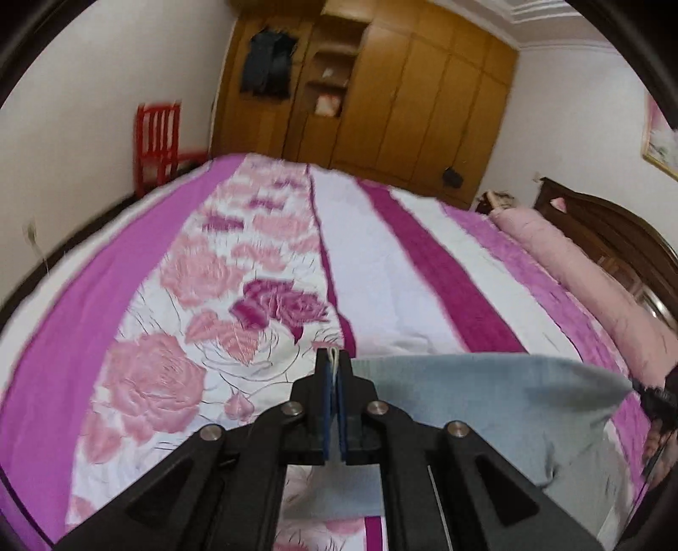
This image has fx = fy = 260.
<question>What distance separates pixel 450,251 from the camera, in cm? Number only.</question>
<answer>70.5</answer>
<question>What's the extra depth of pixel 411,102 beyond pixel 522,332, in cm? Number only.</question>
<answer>164.1</answer>
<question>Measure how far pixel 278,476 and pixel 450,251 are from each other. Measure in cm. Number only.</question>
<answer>76.5</answer>
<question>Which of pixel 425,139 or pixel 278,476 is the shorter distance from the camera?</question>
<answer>pixel 278,476</answer>
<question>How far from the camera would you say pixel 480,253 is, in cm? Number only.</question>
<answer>79.6</answer>
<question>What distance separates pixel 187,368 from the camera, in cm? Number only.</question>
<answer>24.1</answer>
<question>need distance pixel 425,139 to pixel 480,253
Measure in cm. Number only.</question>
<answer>221.4</answer>
